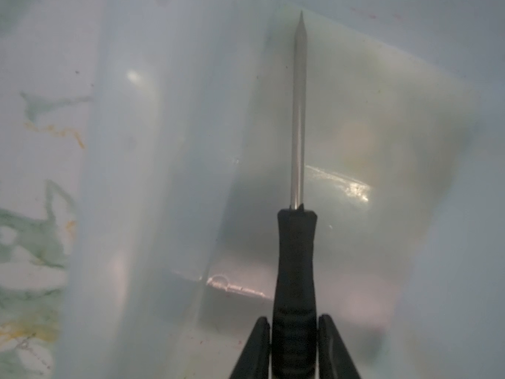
How far is the screwdriver at (293,345) displaced sideways from the gripper fingers, in centimetres? Number only. Use signs: + is left.
Answer: -0.3
